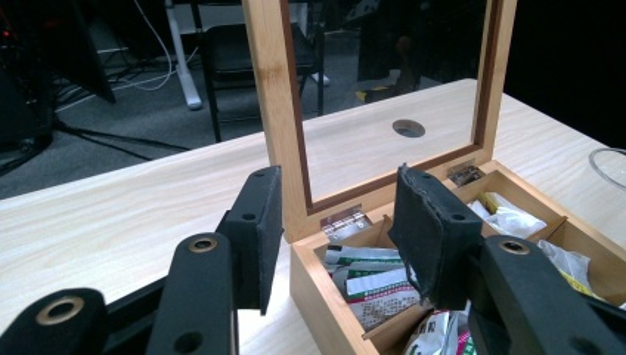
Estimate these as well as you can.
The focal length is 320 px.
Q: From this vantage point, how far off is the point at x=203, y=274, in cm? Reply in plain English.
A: The camera sees the point at x=203, y=274 at a depth of 6.0 cm.
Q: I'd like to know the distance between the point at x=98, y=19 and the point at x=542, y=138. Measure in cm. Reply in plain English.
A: A string stretched from the point at x=98, y=19 to the point at x=542, y=138 would measure 221.0 cm.
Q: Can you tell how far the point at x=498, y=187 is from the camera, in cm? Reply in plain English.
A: The distance from the camera to the point at x=498, y=187 is 31.0 cm.
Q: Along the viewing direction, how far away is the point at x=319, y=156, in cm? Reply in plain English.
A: The range from the camera to the point at x=319, y=156 is 23.2 cm.
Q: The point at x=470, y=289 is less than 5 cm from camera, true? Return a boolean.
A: False
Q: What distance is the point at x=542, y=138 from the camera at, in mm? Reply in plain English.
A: The point at x=542, y=138 sits 482 mm from the camera.
